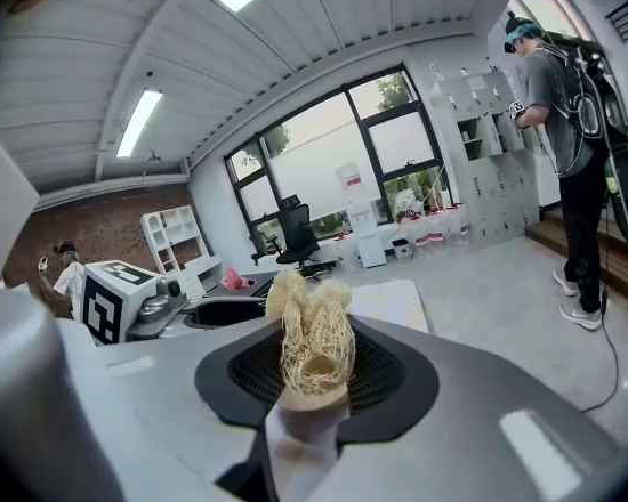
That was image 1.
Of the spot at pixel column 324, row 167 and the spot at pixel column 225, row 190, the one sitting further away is the spot at pixel column 225, row 190.
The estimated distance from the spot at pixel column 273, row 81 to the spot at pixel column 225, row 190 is 2.14 m.
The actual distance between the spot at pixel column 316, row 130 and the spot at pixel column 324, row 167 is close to 0.61 m.
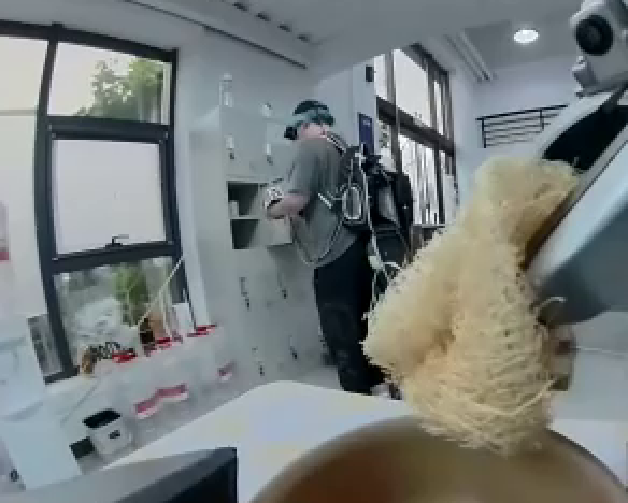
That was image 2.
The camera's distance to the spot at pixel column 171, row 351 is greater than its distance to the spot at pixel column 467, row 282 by 1.89 m.
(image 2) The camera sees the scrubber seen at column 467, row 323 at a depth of 0.09 m.
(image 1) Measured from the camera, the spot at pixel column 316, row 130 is 2.31 m away.
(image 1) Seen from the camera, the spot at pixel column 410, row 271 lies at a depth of 1.75 m.
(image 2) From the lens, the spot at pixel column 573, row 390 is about 1.28 m away.
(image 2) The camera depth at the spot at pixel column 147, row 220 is 2.49 m.
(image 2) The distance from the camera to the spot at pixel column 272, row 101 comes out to 2.97 m.
